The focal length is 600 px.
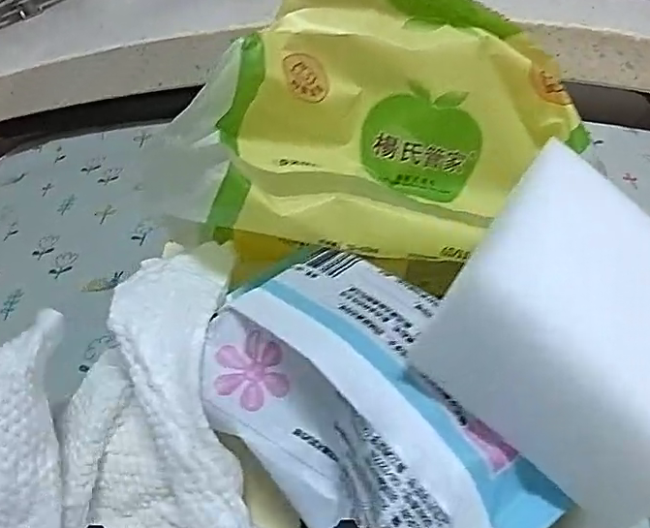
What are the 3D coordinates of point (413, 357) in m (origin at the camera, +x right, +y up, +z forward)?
(0.020, -0.020, 0.131)

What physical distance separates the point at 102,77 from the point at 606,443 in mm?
404

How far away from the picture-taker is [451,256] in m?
0.189

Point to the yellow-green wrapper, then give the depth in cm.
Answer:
[394, 130], 20.9 cm

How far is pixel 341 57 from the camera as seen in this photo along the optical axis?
0.196 meters

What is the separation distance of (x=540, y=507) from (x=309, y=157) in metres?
0.130

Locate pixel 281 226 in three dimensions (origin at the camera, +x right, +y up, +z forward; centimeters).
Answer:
(-1.3, 1.1, 17.9)

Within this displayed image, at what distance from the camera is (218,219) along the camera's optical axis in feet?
0.587

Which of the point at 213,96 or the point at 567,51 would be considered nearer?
the point at 213,96

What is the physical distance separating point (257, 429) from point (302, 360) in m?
0.023

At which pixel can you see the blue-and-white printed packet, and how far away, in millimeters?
(374, 439), 130 millimeters

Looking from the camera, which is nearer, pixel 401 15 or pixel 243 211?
pixel 243 211

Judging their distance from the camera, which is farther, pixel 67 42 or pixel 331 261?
pixel 67 42

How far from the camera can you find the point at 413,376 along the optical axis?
0.138 m

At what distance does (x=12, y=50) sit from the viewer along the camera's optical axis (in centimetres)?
46.4

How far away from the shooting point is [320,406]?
0.151m

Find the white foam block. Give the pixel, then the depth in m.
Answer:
(578, 343), 0.115 m

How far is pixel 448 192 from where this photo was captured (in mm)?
219

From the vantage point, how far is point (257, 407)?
158 mm
